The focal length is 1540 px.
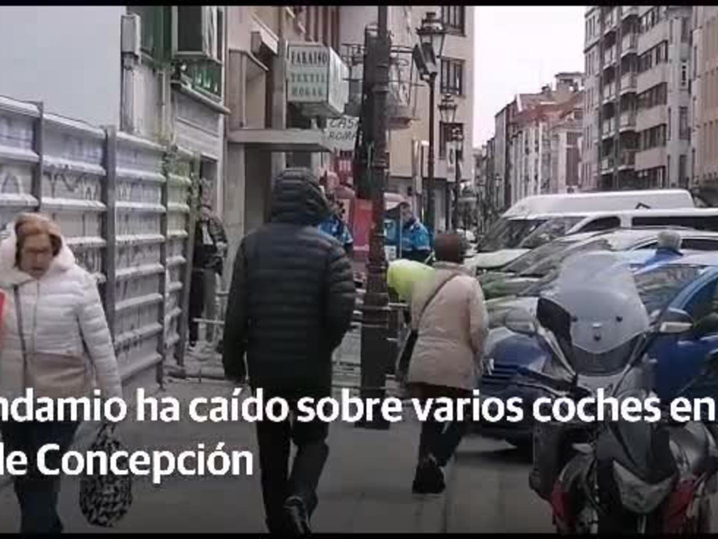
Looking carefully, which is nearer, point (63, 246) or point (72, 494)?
point (63, 246)

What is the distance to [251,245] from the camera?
7.58 meters

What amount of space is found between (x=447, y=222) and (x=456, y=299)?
57.0 m

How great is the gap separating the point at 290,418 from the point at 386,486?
250 centimetres

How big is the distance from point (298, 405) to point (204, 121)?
54.7 feet

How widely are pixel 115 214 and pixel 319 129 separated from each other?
21845 millimetres

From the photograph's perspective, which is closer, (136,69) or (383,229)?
(383,229)

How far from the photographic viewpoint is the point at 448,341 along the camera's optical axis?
937cm

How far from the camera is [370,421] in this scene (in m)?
12.7

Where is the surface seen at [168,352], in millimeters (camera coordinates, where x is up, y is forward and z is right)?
(-805, 14878, -1849)

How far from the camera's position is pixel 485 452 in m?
12.0

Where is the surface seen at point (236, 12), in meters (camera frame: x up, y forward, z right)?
(4.48, 26.82, -2.15)

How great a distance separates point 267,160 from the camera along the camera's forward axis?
33667mm

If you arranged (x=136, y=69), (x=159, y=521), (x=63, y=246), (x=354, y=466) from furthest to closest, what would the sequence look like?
(x=136, y=69) → (x=354, y=466) → (x=159, y=521) → (x=63, y=246)

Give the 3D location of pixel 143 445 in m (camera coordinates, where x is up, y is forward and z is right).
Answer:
(-1.27, 11.07, -1.56)

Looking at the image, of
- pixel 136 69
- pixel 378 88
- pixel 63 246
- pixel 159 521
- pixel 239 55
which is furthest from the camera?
pixel 239 55

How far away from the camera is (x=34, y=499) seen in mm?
7034

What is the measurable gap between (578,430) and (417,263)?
8128mm

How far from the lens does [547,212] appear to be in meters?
30.6

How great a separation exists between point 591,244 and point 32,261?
13.3m

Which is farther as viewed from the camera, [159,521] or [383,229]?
[383,229]

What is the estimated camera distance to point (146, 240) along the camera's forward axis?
1328cm

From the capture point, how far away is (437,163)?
64.2 meters
